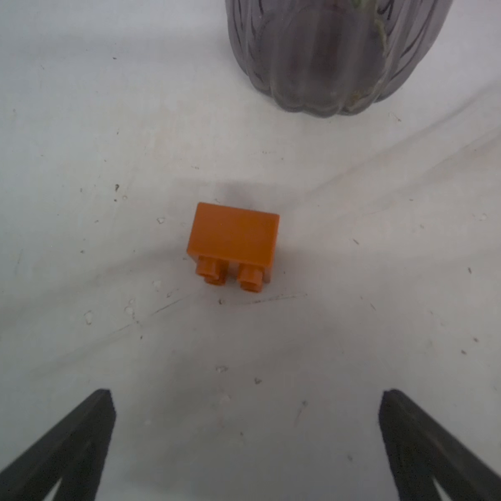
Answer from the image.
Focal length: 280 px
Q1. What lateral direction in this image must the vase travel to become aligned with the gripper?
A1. left

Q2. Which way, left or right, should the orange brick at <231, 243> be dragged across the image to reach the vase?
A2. right

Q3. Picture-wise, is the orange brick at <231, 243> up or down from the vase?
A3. down

